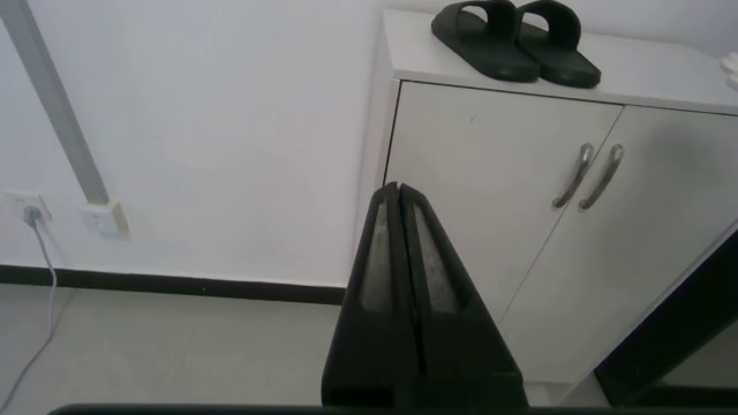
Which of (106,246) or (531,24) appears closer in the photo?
(531,24)

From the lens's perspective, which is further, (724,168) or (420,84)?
(724,168)

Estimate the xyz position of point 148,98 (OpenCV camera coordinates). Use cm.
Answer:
(-32.7, -17.1, 55.7)

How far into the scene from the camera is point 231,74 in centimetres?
53.9

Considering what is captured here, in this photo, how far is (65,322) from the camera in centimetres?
75.4

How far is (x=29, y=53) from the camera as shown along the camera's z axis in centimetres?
50.4

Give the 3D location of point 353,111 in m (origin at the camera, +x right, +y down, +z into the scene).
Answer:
(-0.019, -0.155, 0.573)

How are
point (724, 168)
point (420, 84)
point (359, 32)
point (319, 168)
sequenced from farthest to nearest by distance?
1. point (319, 168)
2. point (359, 32)
3. point (724, 168)
4. point (420, 84)

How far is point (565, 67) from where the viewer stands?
0.325m

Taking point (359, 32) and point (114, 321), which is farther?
point (114, 321)

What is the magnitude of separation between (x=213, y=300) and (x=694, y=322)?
2.938 feet

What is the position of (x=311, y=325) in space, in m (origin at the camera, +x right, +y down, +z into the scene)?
(-0.117, 0.246, 0.809)

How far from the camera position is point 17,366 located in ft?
2.271

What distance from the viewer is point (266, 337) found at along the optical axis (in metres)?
0.782

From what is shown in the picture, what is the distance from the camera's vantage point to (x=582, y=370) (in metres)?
0.640

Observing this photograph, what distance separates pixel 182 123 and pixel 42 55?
7.57 inches

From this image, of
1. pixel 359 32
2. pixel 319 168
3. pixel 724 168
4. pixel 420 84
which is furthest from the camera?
pixel 319 168

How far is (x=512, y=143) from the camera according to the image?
352 mm

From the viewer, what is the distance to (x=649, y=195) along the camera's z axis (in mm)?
402

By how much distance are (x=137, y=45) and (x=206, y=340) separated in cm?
55.5

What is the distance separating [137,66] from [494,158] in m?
0.504

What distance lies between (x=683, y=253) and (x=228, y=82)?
2.134 feet

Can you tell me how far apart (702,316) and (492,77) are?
22.41 inches
